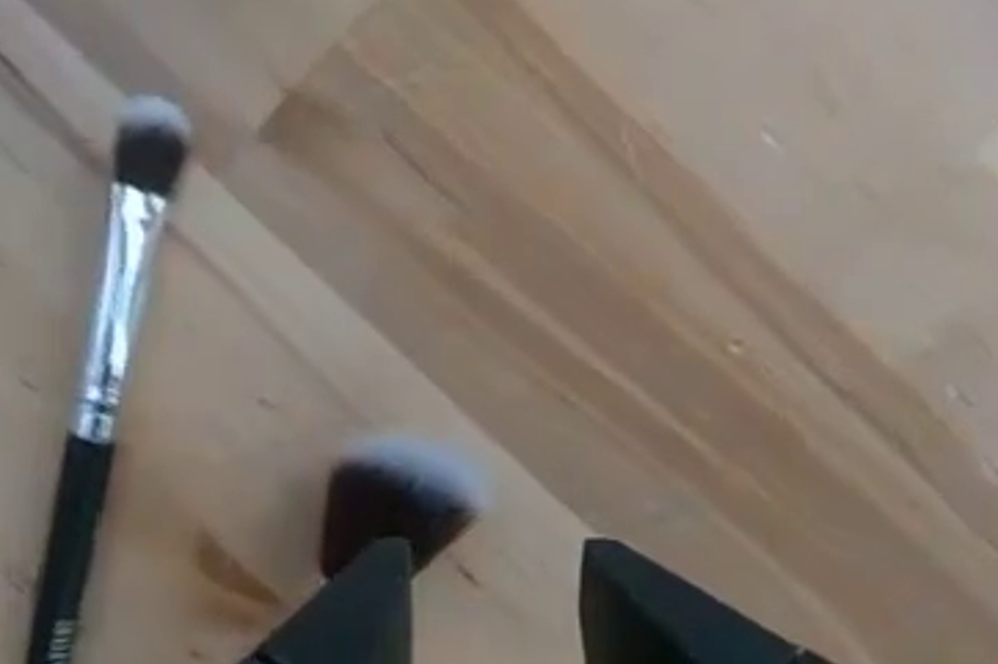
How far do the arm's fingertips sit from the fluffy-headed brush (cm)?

Approximately 4 cm.

